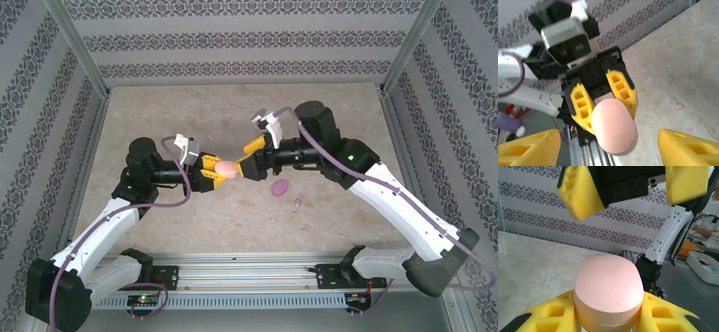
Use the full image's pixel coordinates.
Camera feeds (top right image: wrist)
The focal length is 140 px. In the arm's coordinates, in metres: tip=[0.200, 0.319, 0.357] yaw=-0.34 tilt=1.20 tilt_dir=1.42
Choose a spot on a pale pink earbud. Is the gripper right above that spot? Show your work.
Pale pink earbud: at (678, 106)
Where the gripper would land: (626, 148)
Gap right in the picture ≈ 0.078 m
Gap up in the picture ≈ 0.187 m
Picture right, in the arm's axes = (cos(yaw), sin(yaw)) = (cos(-0.34), sin(-0.34)) = (0.943, -0.333)
Picture up, in the arm's axes = (-sin(yaw), cos(yaw)) = (0.333, 0.943)
Move = gap right * picture right + gap up * picture up = 0.078 * (0.943, -0.333) + 0.187 * (0.333, 0.943) = (0.136, 0.150) m
New position = tip + move = (0.200, 0.319) + (0.136, 0.150) = (0.336, 0.469) m
Length of the move = sqrt(0.136^2 + 0.150^2) = 0.202 m
Lined up (within 0.02 m)? 0.202 >= 0.02, so no
